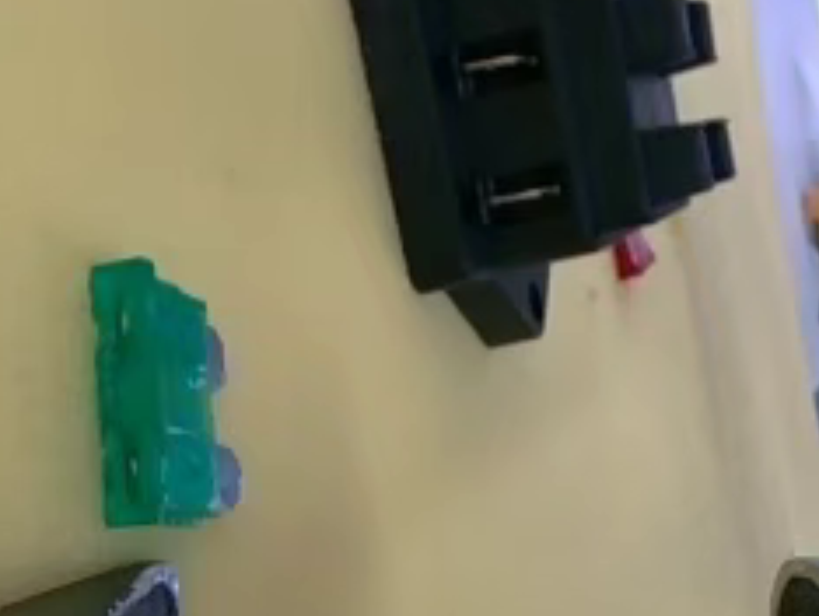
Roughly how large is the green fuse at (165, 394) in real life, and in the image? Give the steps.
Physical size: about 1.8 cm
Edge pixels: (159, 279), (173, 524)
Size in the image = sqrt((173 - 159)^2 + (524 - 279)^2) = 245 px
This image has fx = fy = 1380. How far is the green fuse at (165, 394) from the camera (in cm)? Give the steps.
Depth = focal length * physical size / size in the image = 1380 * 1.8 / 245 = 10.1 cm
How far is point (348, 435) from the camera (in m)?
0.141
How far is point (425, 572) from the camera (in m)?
0.149
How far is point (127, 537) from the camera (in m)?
0.103
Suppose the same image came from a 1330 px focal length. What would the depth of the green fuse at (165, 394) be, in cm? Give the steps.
Depth = focal length * physical size / size in the image = 1330 * 1.8 / 245 = 9.8 cm
